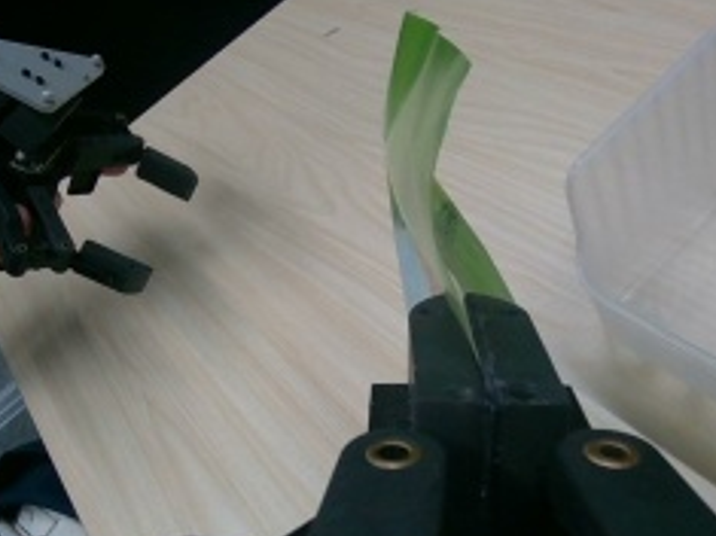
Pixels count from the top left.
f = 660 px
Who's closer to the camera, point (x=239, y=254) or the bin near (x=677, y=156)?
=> bin near (x=677, y=156)
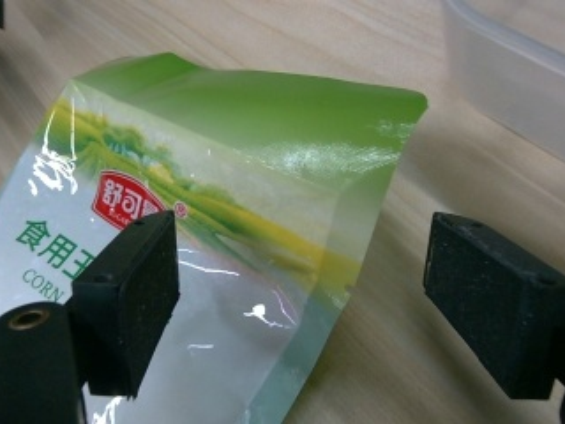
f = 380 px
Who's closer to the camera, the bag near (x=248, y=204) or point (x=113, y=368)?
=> point (x=113, y=368)
